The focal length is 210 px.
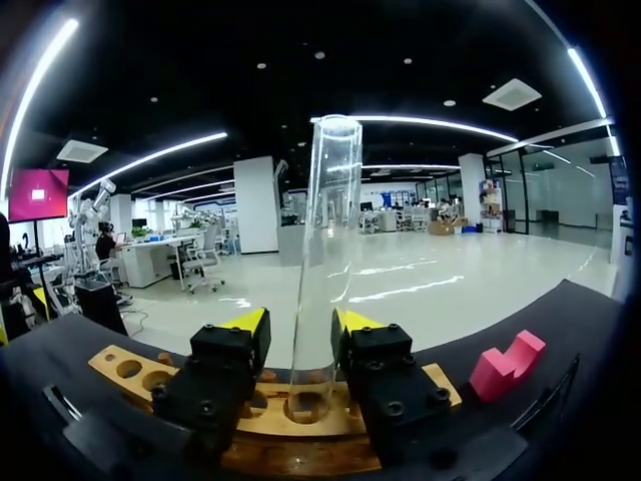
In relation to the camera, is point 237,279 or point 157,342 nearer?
point 157,342

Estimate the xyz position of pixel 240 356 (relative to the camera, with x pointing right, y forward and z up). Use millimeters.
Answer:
(-25, 67, -46)

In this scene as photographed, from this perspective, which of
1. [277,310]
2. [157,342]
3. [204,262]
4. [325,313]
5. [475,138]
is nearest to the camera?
[325,313]

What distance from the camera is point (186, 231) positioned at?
3765 mm

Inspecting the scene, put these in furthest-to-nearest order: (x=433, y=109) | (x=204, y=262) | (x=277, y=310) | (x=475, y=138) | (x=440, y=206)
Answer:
(x=440, y=206) > (x=475, y=138) > (x=433, y=109) > (x=204, y=262) > (x=277, y=310)

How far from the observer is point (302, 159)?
5.131 metres

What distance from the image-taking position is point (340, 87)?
2646mm

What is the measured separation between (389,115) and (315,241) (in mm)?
4261

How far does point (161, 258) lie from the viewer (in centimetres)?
302.0

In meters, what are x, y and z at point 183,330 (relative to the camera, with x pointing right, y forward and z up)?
(-1.140, 1.560, -0.888)

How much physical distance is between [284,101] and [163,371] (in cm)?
355.3

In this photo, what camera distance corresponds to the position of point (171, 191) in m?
5.028

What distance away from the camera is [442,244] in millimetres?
4019

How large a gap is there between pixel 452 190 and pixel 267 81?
568.8cm

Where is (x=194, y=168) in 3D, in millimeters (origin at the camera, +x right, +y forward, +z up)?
(-2928, 4759, 1682)

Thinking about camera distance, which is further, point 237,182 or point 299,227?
point 237,182

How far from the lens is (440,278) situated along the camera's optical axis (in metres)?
2.353

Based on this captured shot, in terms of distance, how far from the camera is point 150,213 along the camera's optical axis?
5.117 meters

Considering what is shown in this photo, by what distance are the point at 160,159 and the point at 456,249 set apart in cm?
680.9

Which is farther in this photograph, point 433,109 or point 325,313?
point 433,109

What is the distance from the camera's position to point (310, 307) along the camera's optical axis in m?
0.083

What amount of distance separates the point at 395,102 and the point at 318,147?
13.085 ft

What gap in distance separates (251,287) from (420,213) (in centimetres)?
481.5
